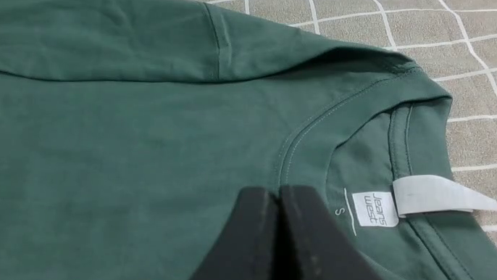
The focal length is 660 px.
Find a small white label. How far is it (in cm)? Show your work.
Location: (376, 212)
Endpoints: (356, 211), (395, 208)
Apparent span = sqrt((395 - 356)^2 + (211 - 208)^2) = 39 px
Real span: about 1.9 cm
Distance = focal length * real span / apparent span = 660 * 1.9 / 39 = 32.2 cm
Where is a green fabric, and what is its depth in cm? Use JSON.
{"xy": [35, 120], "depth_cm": 39.6}
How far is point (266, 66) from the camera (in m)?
0.412
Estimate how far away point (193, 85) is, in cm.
41.6
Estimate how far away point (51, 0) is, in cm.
47.7
